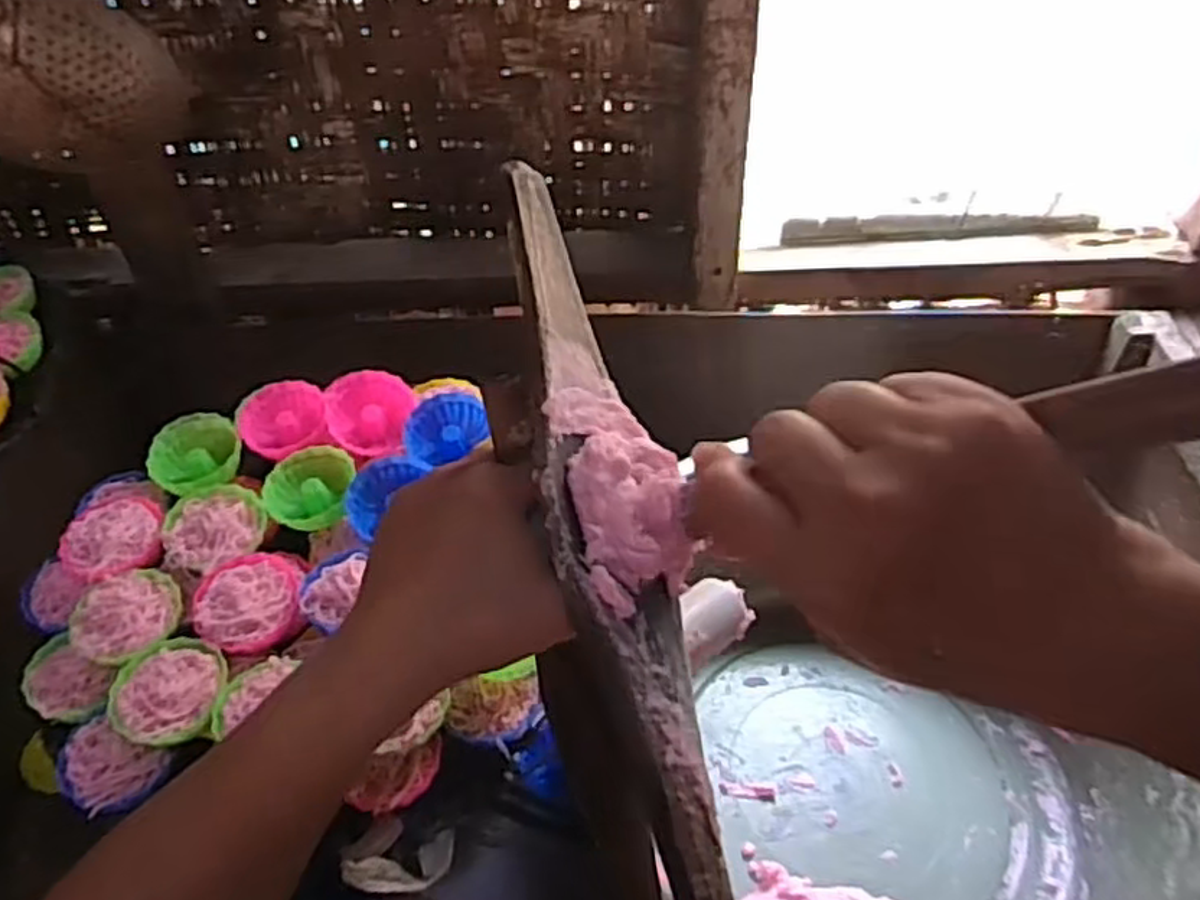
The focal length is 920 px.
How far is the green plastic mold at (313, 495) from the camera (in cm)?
61.2
